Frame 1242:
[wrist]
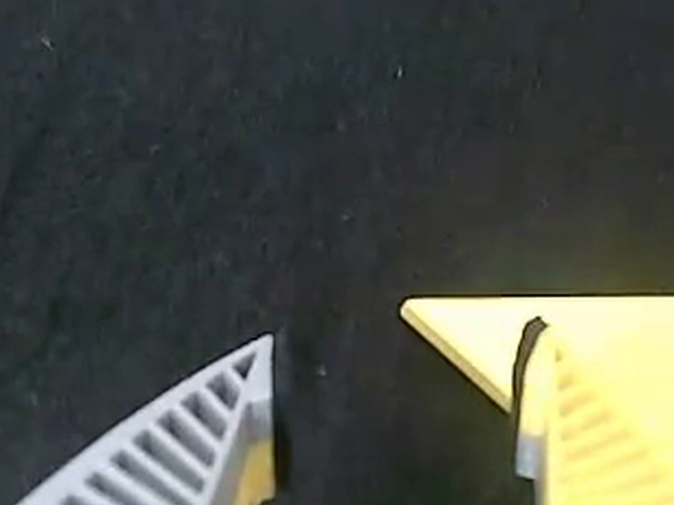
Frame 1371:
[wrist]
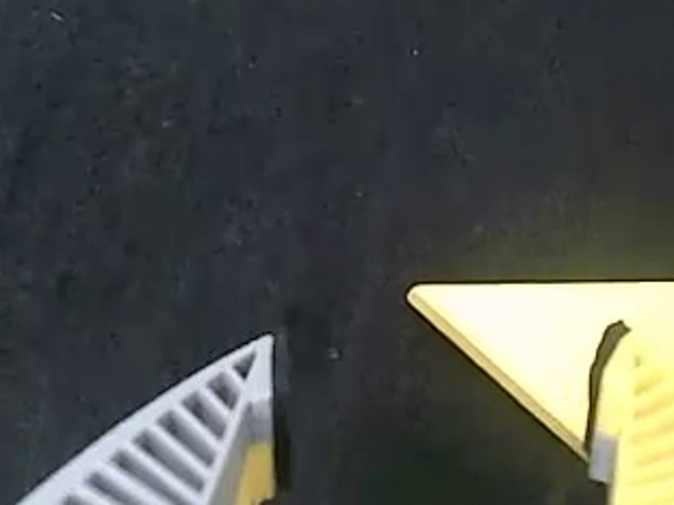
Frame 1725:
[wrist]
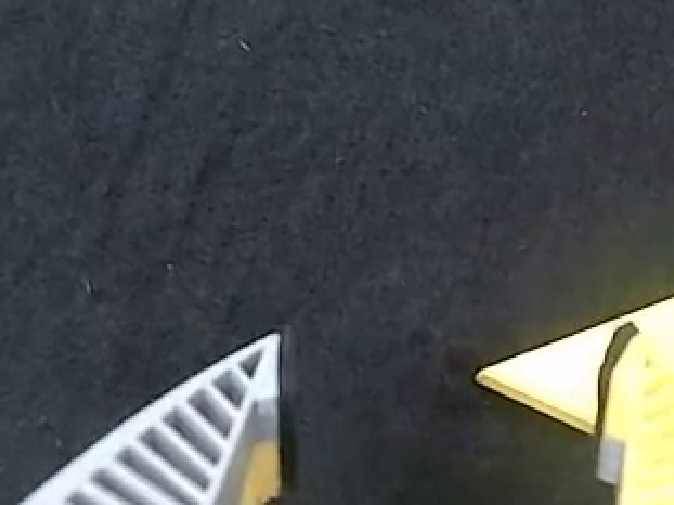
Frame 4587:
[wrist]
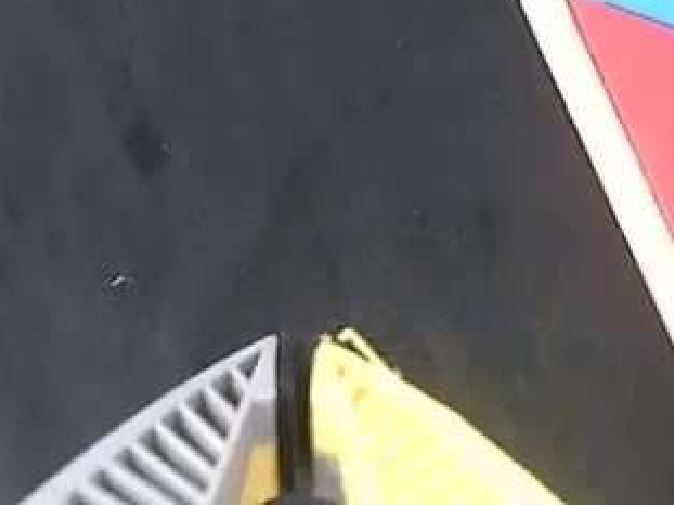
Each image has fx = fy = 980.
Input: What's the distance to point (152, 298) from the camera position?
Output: Approx. 11.4 in.
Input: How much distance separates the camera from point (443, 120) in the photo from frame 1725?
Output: Approx. 7.4 in.
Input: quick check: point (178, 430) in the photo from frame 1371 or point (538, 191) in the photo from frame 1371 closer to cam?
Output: Point (178, 430) in the photo from frame 1371.
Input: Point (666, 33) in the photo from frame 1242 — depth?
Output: Approx. 7.8 in.
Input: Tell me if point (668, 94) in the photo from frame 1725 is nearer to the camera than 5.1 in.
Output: No.
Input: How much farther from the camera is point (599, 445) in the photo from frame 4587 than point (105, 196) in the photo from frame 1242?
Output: 4.0 in.
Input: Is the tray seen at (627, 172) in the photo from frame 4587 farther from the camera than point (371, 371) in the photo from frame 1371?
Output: Yes.
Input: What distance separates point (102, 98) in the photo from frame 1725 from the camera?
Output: Approx. 7.1 in.
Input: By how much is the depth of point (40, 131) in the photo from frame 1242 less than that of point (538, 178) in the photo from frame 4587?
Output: 3.9 in.
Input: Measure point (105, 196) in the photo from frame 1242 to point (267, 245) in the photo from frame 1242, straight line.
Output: Approx. 1.2 in.
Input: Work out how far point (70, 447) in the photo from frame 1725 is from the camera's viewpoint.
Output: Approx. 6.5 in.
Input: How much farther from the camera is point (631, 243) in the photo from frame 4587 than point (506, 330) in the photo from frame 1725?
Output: 3.7 in.
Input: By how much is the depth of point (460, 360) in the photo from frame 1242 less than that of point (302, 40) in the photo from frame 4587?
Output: 4.3 in.
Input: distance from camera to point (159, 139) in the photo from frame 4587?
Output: Approx. 11.3 in.
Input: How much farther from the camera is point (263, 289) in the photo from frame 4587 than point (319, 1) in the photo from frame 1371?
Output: 3.9 in.
